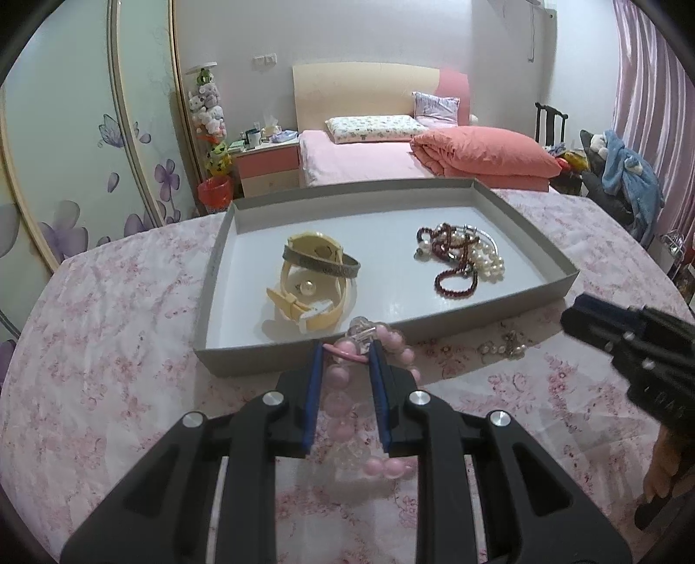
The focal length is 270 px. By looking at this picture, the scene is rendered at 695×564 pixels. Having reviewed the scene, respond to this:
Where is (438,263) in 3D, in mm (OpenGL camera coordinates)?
(86, 18, -240)

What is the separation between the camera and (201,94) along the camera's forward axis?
1.279m

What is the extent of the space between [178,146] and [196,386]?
6.526ft

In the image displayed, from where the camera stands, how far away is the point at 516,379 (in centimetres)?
15.2

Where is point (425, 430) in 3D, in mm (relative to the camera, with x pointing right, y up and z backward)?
(22, -41, -64)

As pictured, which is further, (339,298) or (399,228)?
(399,228)

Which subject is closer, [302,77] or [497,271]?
[497,271]

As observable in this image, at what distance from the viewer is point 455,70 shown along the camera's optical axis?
158.7 cm

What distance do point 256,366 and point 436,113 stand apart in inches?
86.74

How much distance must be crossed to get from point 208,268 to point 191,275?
0.066m

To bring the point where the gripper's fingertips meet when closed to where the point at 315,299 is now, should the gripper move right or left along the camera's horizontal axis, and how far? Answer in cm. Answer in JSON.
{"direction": "left", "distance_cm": 2.4}

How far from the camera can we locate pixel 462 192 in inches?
12.86

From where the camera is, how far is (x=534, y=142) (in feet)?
3.267

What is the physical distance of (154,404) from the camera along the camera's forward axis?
141 millimetres

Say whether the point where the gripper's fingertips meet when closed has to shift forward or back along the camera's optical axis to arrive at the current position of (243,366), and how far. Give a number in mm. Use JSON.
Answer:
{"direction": "forward", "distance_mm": 24}

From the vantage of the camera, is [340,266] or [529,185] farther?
[529,185]

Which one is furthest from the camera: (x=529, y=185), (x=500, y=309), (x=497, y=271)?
(x=529, y=185)

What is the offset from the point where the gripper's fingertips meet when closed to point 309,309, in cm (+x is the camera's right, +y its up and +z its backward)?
(-2.5, 1.7, -4.7)

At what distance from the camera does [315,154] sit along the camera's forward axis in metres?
1.388

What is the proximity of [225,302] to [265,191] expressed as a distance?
1767 millimetres

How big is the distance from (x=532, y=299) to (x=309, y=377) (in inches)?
7.39

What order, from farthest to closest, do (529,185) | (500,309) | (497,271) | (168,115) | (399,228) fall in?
(168,115), (529,185), (399,228), (497,271), (500,309)

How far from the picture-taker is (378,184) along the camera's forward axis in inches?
12.12

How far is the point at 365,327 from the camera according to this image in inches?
5.36

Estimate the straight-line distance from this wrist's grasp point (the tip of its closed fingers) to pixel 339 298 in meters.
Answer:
0.064

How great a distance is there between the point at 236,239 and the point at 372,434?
0.239 m

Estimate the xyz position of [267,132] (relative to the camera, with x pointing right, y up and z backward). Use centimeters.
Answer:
(-57.2, 108.9, -164.4)
